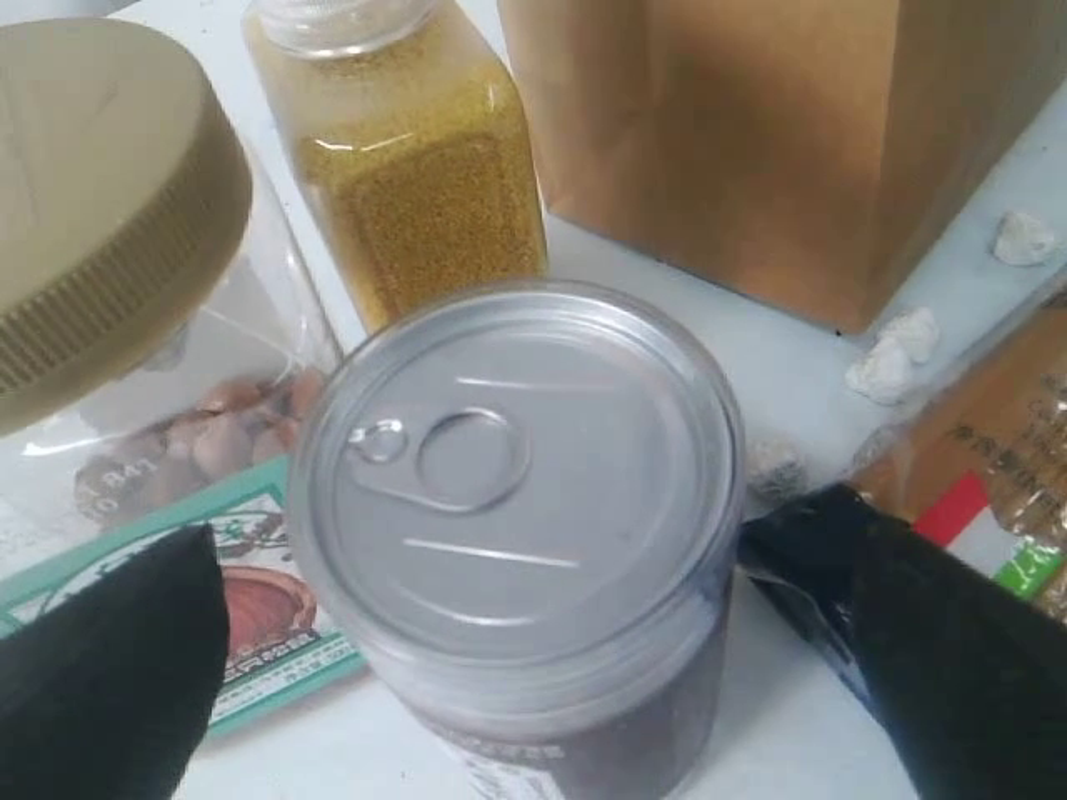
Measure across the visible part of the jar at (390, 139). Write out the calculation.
Real size: about 5.2 cm
Opposite edges: (295, 172), (518, 97)
Apparent size = sqrt((518 - 295)^2 + (172 - 97)^2) = 235 px
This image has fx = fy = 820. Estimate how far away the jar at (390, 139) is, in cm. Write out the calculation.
Distance from the camera = focal length * real size / apparent size = 820 * 5.2 / 235 = 18.1 cm
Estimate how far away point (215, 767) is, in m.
0.228
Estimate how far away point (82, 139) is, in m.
0.134
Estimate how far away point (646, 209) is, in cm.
29.8
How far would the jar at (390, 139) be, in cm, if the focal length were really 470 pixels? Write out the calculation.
Distance from the camera = focal length * real size / apparent size = 470 * 5.2 / 235 = 10.4 cm
